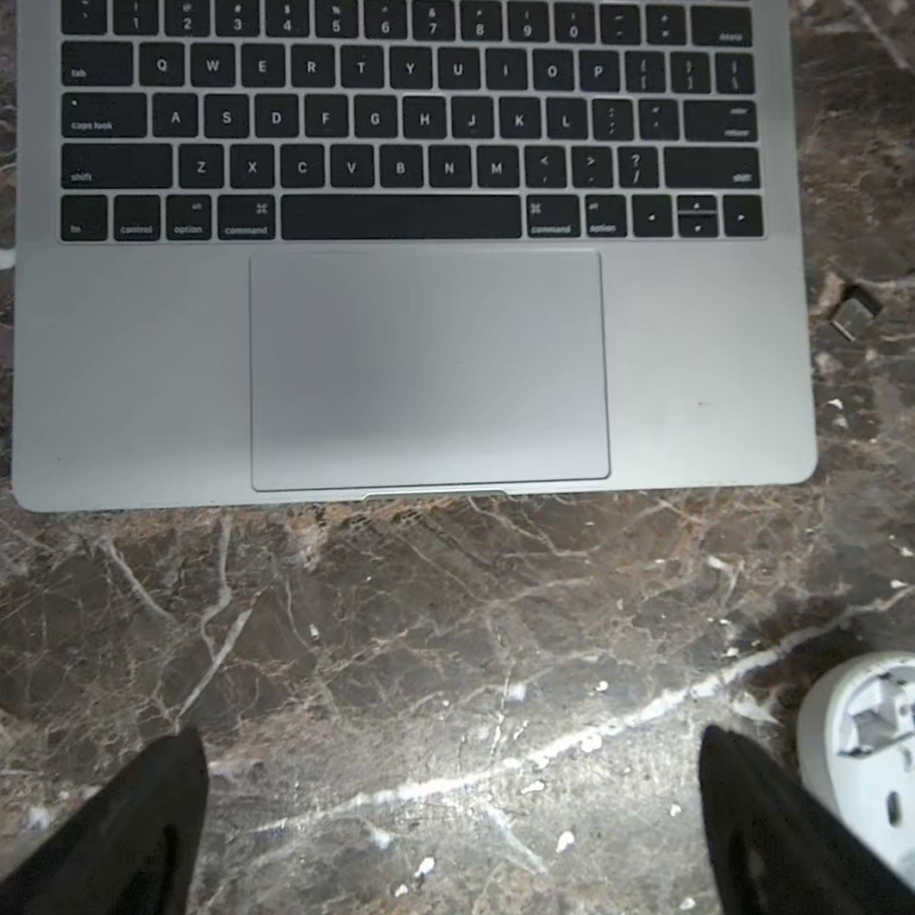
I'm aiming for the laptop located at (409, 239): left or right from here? left
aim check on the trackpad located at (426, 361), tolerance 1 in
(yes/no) yes
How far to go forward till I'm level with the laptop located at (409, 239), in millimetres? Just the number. 169
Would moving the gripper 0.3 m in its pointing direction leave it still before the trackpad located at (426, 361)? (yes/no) no
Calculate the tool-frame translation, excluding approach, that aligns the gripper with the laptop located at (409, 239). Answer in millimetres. left: 16 and up: 48
